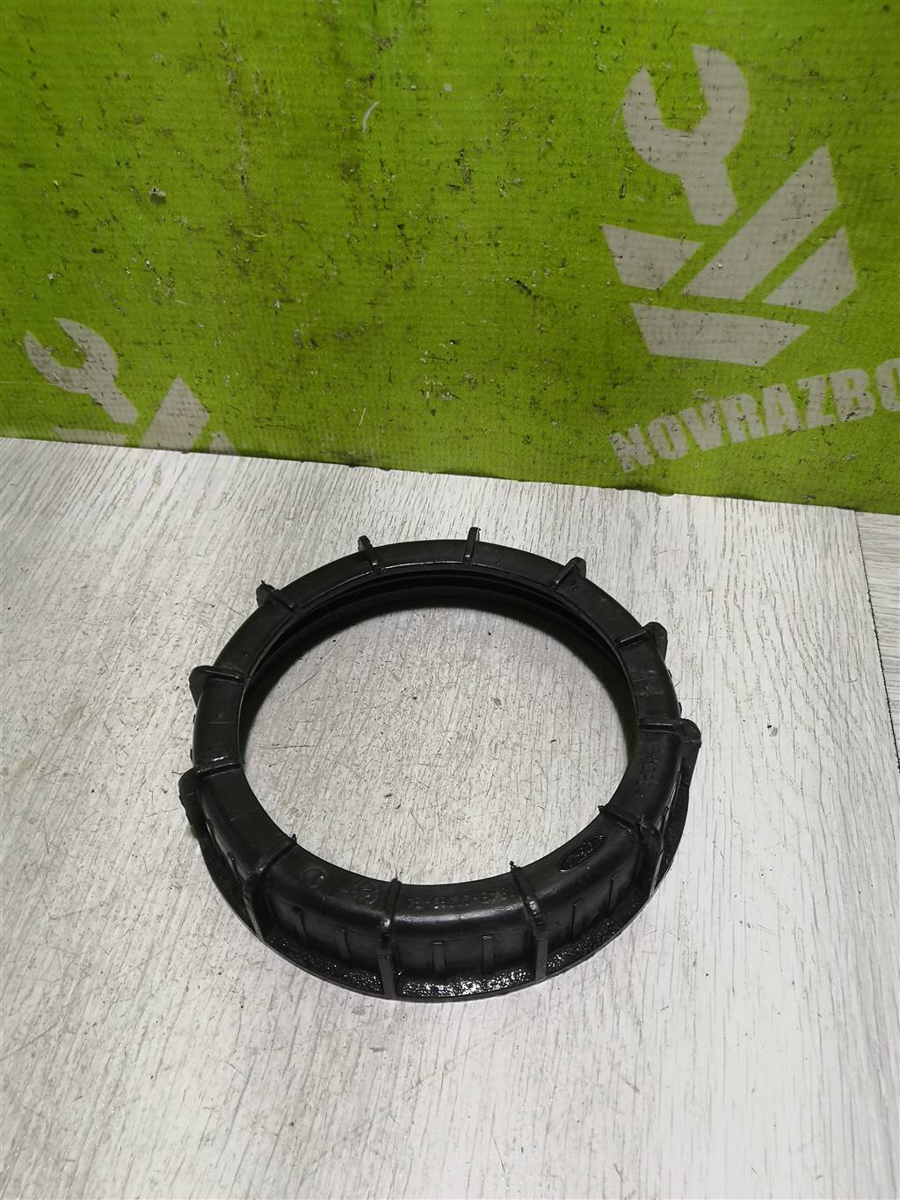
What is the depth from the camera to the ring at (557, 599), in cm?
28.7
